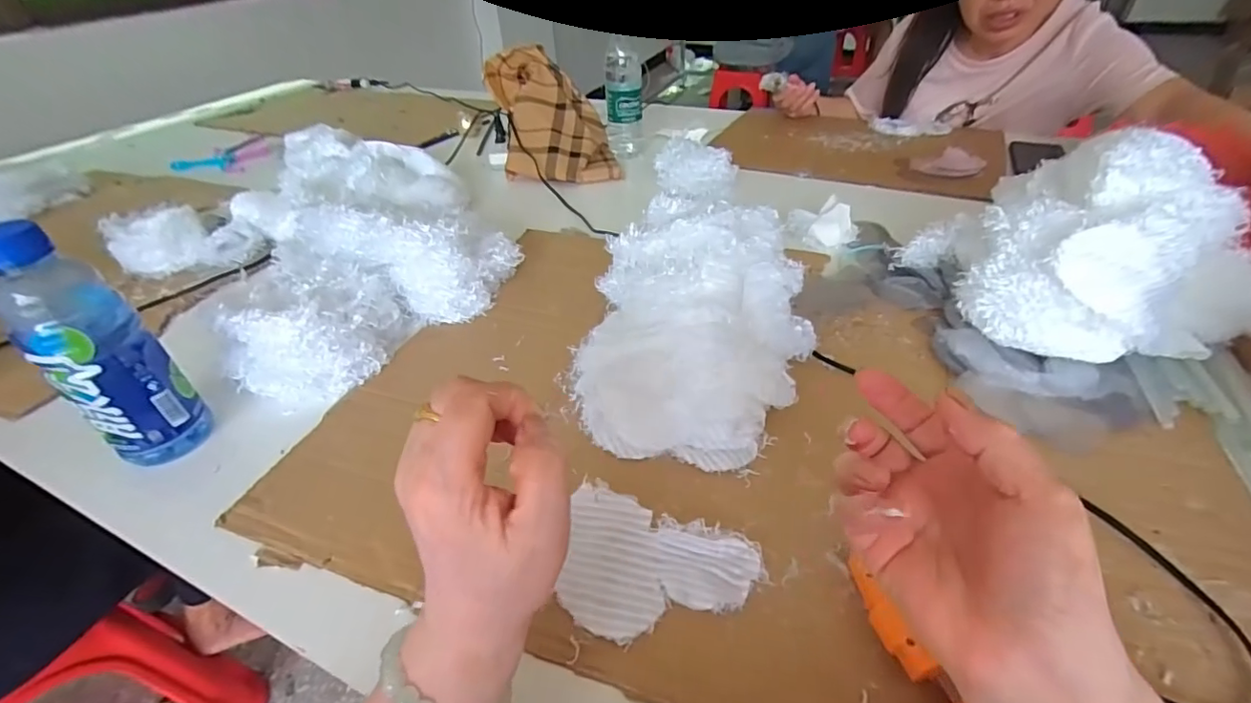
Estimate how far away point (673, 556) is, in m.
0.358
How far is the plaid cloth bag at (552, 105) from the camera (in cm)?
100.4
